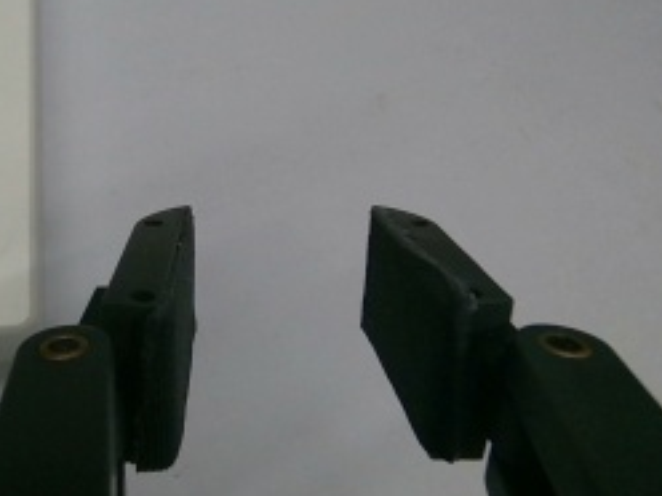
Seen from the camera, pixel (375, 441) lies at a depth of 17.7 centimeters.
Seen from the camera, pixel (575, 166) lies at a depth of 26.4 centimeters.
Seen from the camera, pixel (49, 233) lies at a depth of 16.6 centimeters.
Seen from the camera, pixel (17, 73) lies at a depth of 16.1 centimeters.
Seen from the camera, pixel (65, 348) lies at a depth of 7.0 centimeters.
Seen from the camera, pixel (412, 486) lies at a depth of 17.6 centimeters.
